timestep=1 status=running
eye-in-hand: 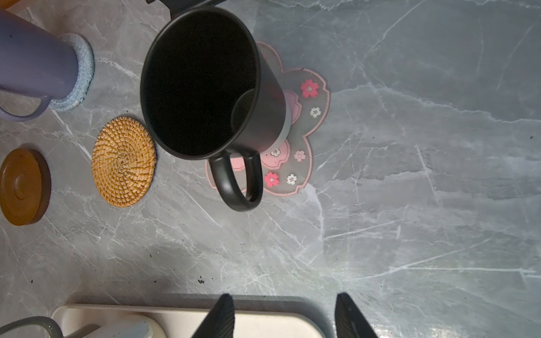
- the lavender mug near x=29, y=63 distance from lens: 0.295 meters
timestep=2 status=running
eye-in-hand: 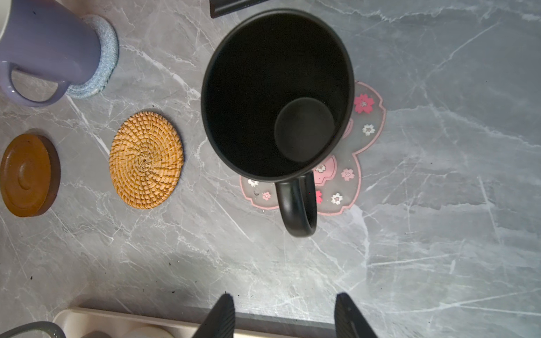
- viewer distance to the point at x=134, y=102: 0.304 meters
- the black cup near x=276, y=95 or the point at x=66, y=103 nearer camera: the black cup near x=276, y=95
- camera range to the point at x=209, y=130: 0.142 meters
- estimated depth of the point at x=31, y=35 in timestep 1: 0.298 meters
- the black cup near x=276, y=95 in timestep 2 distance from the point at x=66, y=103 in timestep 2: 0.319 meters
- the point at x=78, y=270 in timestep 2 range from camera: 0.320 meters
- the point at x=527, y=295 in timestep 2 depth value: 0.165 meters
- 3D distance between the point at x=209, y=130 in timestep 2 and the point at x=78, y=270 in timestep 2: 0.313 meters
